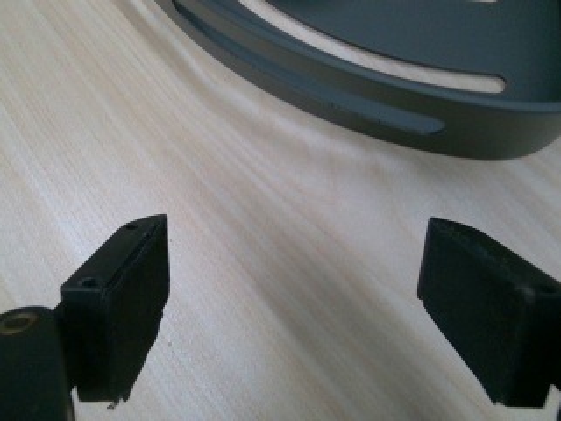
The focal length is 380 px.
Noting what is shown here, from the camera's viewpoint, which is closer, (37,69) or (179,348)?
(179,348)

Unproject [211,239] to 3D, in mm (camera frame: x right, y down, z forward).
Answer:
(-28, 12, 151)

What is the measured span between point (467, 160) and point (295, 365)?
10.1 centimetres

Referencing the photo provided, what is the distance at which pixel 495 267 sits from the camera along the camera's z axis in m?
0.070

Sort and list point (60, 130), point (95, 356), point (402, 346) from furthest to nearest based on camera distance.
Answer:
point (60, 130), point (402, 346), point (95, 356)

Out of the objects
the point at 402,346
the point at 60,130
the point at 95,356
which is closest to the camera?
the point at 95,356

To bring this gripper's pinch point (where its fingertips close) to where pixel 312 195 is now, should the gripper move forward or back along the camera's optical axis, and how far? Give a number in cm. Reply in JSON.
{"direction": "forward", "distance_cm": 3.9}

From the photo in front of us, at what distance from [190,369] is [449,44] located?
0.537 feet

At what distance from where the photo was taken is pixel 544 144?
13.9cm

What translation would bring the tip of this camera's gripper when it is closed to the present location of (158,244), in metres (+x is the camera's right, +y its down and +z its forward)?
(-0.030, 0.001, -0.026)

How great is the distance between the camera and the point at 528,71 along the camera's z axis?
152 mm

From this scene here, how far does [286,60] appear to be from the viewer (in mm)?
129

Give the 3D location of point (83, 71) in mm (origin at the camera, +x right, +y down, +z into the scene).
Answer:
(-91, -65, 170)

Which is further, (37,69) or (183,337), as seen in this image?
(37,69)

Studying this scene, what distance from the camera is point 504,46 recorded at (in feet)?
0.507

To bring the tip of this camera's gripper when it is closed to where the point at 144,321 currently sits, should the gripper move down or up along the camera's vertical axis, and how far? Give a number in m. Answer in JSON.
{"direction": "down", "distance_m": 0.017}

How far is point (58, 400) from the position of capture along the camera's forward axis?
47mm

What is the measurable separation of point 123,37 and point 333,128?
0.350 ft

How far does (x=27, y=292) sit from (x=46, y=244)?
21 millimetres

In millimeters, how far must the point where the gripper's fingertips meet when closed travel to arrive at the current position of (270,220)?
39

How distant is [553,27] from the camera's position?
154 millimetres

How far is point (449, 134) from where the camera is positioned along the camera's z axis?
0.133m

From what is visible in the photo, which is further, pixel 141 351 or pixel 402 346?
pixel 402 346

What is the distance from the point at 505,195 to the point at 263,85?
0.334 ft

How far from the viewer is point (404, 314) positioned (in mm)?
141

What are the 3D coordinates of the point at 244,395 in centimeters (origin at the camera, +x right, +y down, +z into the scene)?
(-1.3, 6.8, 14.0)

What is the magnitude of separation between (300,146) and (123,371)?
10.9cm
